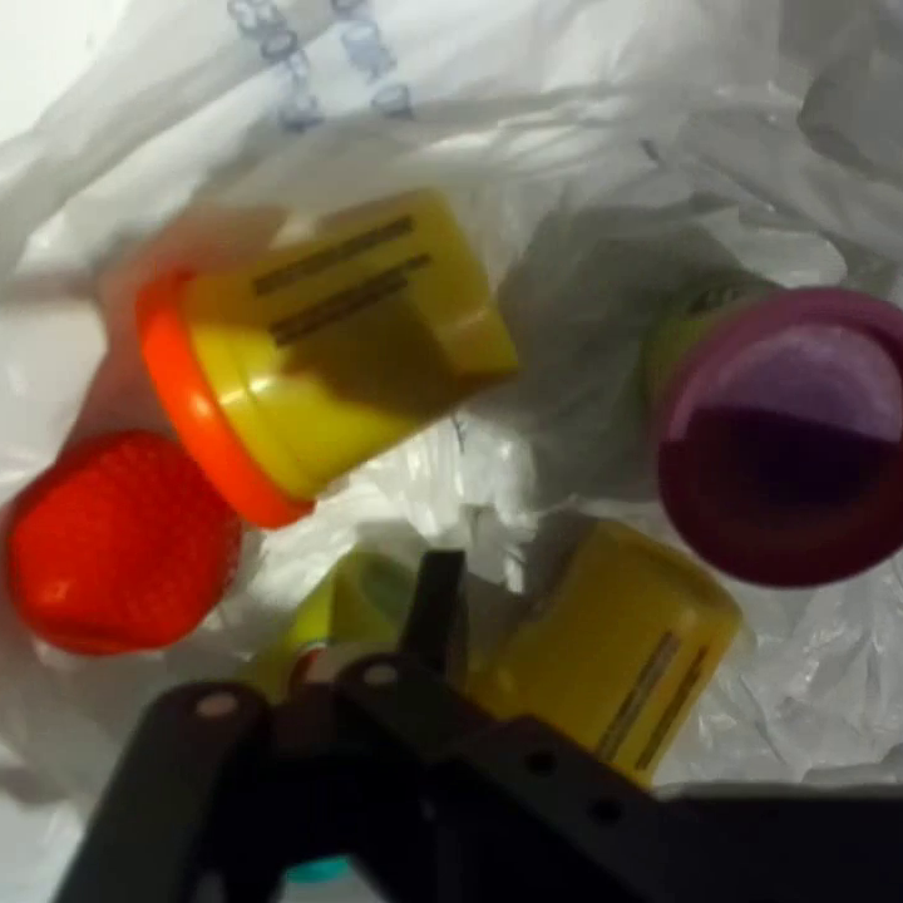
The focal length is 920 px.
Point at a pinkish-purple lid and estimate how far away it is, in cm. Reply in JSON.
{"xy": [814, 403], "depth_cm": 15.3}
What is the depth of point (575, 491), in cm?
20.4
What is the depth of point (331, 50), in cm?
13.6
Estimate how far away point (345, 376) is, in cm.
15.7
